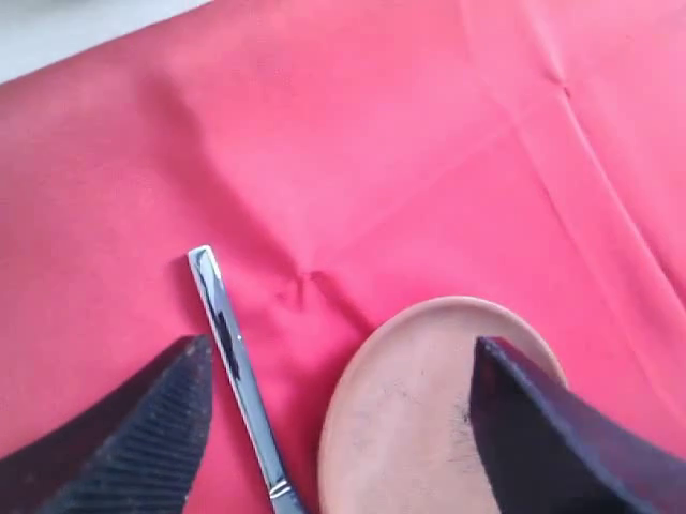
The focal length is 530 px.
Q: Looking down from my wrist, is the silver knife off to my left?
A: Yes
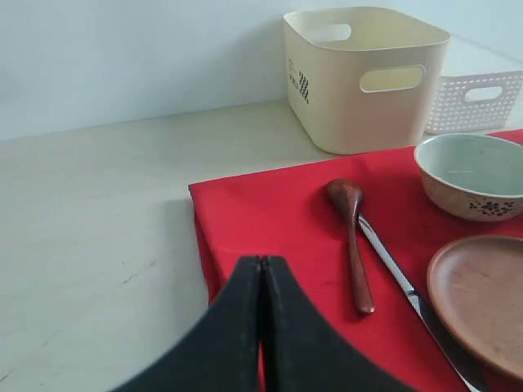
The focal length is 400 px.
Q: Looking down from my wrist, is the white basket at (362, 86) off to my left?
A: No
